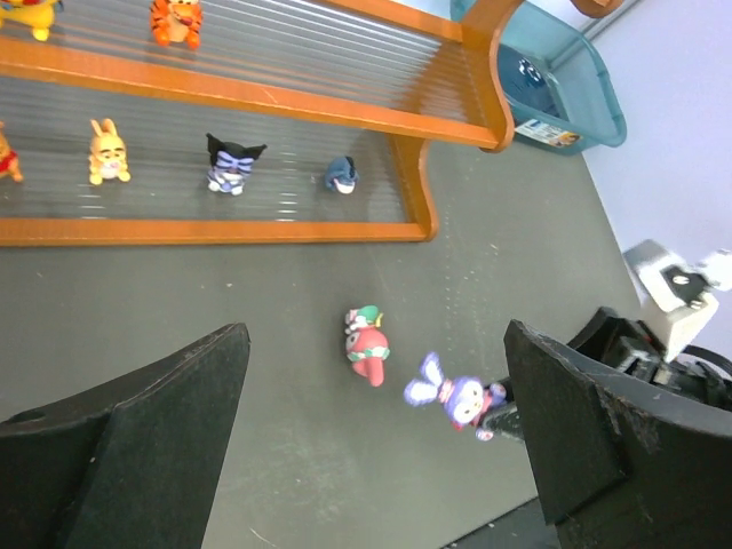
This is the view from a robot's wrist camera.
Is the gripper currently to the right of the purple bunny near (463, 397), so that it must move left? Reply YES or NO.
NO
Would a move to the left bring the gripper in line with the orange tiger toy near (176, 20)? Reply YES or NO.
YES
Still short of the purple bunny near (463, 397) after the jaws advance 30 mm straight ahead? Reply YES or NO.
YES
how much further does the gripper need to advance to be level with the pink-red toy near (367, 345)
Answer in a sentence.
The pink-red toy near (367, 345) lies ahead of the gripper tips, along the gripper axis, by 139 mm.
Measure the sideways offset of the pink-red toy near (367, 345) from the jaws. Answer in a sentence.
The arm's lateral step to align the jaws with the pink-red toy near (367, 345) is 6 mm to the left.
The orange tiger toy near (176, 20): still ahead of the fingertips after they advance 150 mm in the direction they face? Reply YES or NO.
YES
